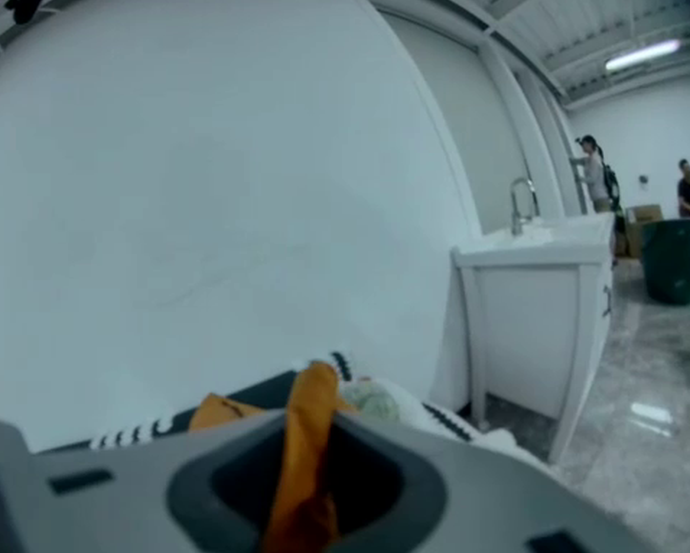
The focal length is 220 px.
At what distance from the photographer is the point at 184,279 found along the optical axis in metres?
0.443

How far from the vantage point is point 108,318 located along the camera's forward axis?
34.9 cm

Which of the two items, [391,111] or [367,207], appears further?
[391,111]

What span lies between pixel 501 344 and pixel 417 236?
21.08 inches

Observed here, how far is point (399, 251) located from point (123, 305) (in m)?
0.805

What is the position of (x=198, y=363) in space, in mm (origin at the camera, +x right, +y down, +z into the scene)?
(-369, 215, 443)

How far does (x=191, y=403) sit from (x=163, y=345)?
17.4cm

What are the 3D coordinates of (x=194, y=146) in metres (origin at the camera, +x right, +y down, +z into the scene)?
(-0.381, -0.361, 0.456)

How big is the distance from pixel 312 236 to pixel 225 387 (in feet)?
1.554

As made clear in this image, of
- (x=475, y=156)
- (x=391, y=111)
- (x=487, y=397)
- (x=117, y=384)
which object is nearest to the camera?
(x=117, y=384)

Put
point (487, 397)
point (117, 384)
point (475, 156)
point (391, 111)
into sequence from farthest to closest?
point (475, 156)
point (487, 397)
point (391, 111)
point (117, 384)

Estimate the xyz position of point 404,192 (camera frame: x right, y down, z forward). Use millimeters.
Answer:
(205, -284, 727)

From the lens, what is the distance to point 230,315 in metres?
0.487

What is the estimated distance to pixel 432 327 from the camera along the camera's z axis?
76.5cm

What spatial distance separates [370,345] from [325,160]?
0.569 meters

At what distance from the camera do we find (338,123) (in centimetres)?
63.3

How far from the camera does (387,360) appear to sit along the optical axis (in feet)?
2.230

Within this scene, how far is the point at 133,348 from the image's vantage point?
37.3 centimetres

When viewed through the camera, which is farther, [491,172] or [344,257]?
[491,172]

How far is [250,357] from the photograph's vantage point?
501mm

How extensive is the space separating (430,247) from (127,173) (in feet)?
3.122

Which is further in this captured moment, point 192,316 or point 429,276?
point 429,276

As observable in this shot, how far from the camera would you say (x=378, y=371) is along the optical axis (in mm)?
665
